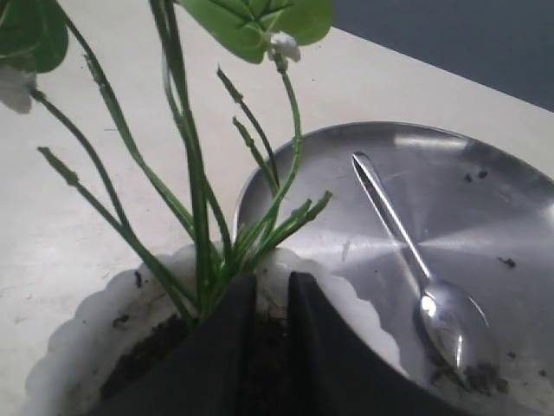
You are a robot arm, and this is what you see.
**which is nearer, the spoon at (451, 316) or point (350, 29)
[1] point (350, 29)
[2] the spoon at (451, 316)**
2

**Quick one: point (43, 106) nearer the lens than point (366, 227)?
[1] Yes
[2] No**
2

**Now determine: point (155, 188) or point (187, 341), which is farther from the camera?
[1] point (155, 188)
[2] point (187, 341)**
1

**Point (370, 45) and point (222, 387): which one is nearer to the camera?
[1] point (222, 387)
[2] point (370, 45)**
1

**Roughly how far is point (222, 387) from the spoon at (451, 316) in the actual scene?
[1] 14.5 in
[2] 8.7 in
[3] 40.4 in
[4] 24.2 in**
2

**If I drew a straight line from point (366, 227) to point (187, 341), how long would it be?
[1] 6.3 in
[2] 4.1 in
[3] 9.5 in**
3

**Point (350, 29) from point (43, 106), distance?
[1] 15.4 in
[2] 26.8 in**
1

